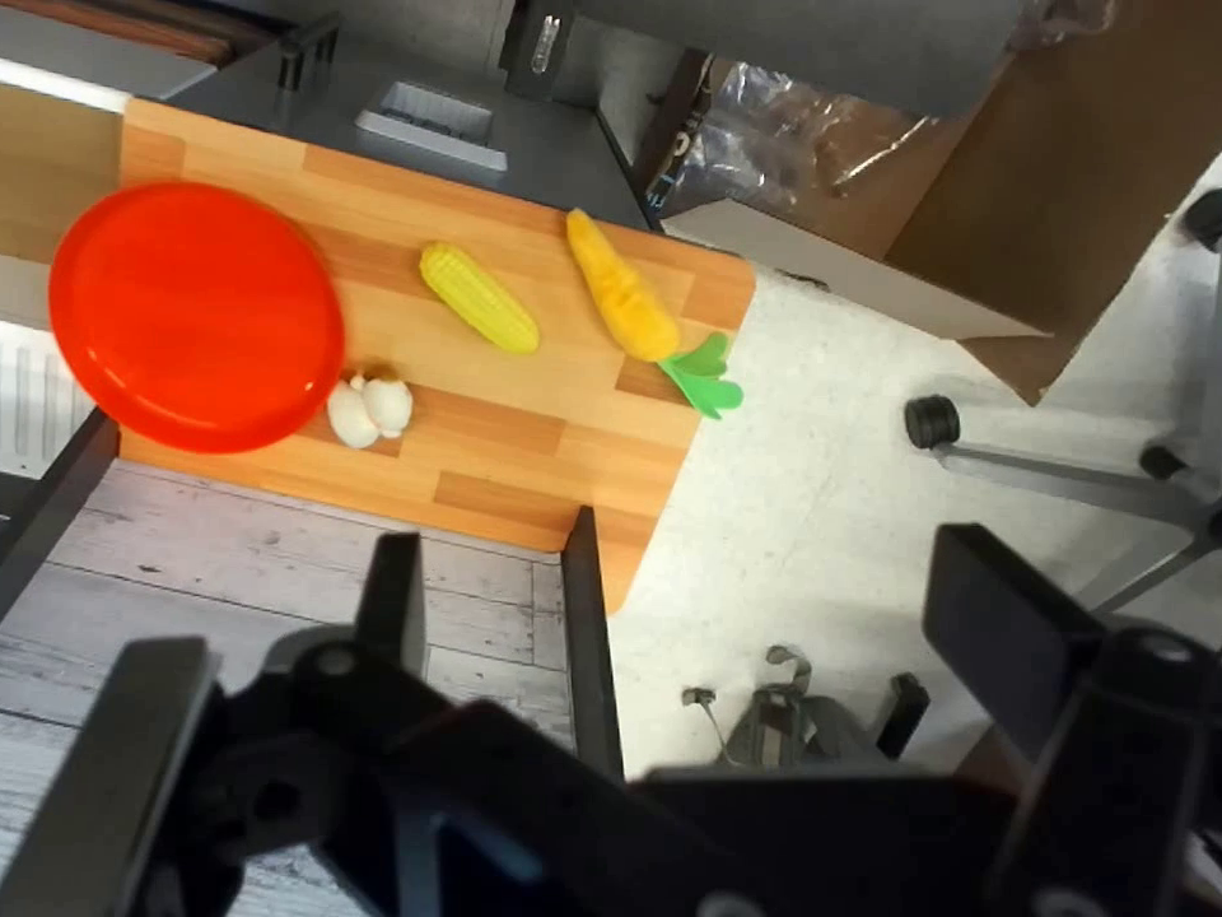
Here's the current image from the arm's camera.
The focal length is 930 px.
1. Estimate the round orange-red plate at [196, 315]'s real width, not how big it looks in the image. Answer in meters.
approximately 0.182 m
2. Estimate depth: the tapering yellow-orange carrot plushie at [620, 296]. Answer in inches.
approximately 22.3 in
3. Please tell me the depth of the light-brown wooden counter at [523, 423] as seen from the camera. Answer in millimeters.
approximately 639 mm
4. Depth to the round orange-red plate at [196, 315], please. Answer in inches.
approximately 23.6 in
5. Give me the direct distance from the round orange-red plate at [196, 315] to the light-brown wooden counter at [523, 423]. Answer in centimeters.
approximately 22.5 cm
